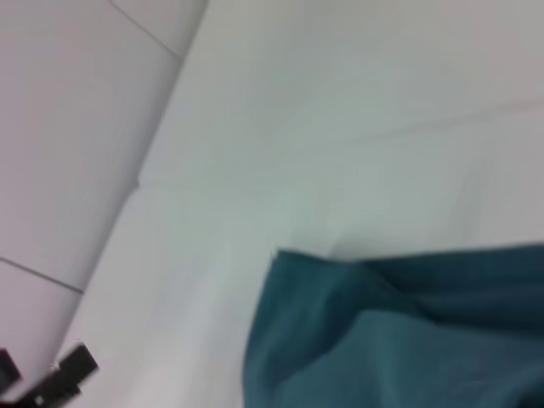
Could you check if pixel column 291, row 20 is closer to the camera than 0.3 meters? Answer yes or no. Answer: no
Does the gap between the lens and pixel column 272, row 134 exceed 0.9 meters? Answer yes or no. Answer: no
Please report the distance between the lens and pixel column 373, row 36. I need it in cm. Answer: 49 centimeters
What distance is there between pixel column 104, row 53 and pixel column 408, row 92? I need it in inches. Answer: 20 inches
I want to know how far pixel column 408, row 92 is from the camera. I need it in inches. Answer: 17 inches
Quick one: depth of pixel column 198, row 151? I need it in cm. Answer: 64 centimeters
